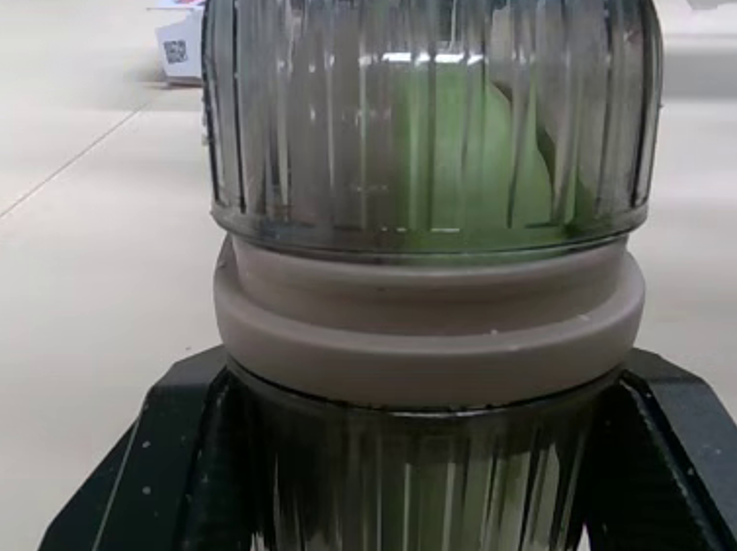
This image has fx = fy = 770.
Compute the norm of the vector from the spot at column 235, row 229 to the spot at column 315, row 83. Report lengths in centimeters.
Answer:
1.5
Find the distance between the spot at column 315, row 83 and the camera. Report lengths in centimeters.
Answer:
6.4
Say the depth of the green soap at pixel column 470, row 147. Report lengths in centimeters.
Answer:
6.2
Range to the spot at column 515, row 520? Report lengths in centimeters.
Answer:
7.3
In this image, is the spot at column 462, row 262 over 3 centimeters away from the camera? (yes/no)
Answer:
Yes.
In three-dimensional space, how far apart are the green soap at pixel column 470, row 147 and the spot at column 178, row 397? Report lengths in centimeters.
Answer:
3.5
